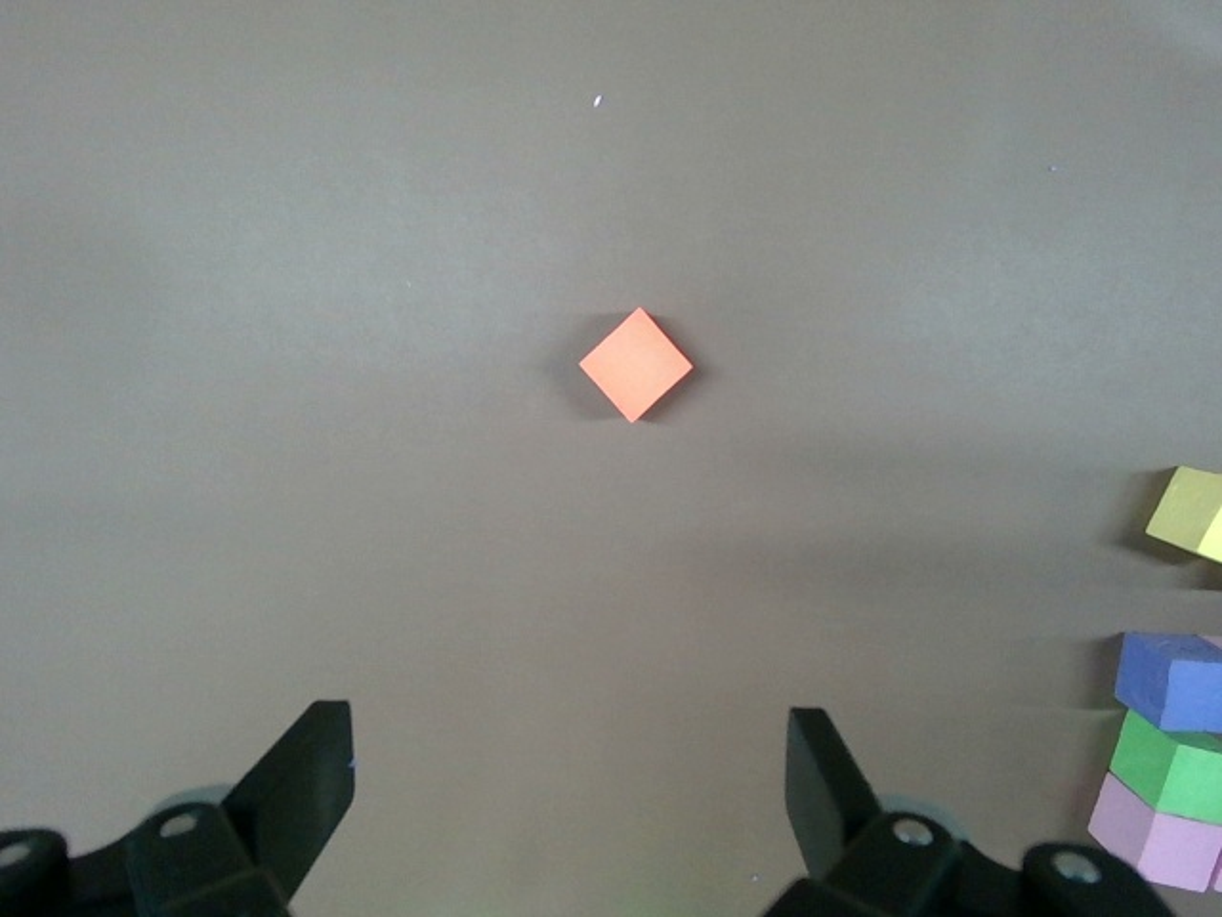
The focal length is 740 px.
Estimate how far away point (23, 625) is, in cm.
65.3
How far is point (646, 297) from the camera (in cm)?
59.9
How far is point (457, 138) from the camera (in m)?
0.58
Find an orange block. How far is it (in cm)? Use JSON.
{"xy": [634, 363], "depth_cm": 54.9}
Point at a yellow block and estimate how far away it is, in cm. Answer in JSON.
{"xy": [1186, 520], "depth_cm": 58.1}
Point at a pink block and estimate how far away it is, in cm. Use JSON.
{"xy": [1173, 851], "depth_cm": 60.4}
